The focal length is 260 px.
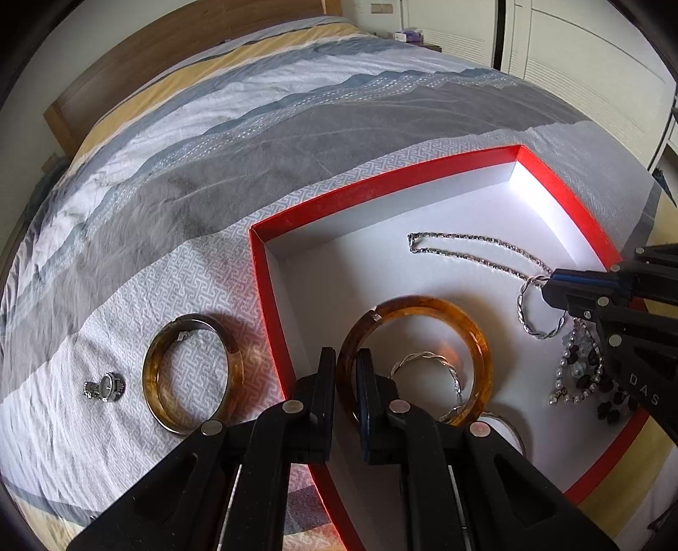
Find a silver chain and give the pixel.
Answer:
(466,251)

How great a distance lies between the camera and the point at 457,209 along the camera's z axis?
0.546ft

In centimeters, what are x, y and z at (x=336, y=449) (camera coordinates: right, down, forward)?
(-0.4, 7.5, 10.5)

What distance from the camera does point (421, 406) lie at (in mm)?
117

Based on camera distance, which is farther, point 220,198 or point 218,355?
point 220,198

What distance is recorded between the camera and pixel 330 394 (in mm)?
84

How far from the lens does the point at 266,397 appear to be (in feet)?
0.401

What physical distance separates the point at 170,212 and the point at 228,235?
0.088 m

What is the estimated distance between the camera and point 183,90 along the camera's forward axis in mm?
606

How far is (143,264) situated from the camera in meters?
0.175

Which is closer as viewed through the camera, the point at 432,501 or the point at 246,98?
the point at 432,501

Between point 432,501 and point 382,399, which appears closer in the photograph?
point 432,501

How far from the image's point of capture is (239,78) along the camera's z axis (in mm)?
497

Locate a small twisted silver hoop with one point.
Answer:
(429,360)

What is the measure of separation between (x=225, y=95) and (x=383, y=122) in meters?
0.432

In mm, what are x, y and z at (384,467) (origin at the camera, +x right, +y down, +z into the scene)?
(19, 85, 103)

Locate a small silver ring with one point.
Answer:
(104, 386)

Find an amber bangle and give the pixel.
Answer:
(429, 307)

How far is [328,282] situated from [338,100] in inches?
11.15

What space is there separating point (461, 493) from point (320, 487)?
5.2cm

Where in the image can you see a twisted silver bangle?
(524, 316)

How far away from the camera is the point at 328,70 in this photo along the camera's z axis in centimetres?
39.3

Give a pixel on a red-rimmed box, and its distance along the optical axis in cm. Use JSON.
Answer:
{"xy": [382, 180], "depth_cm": 14.2}
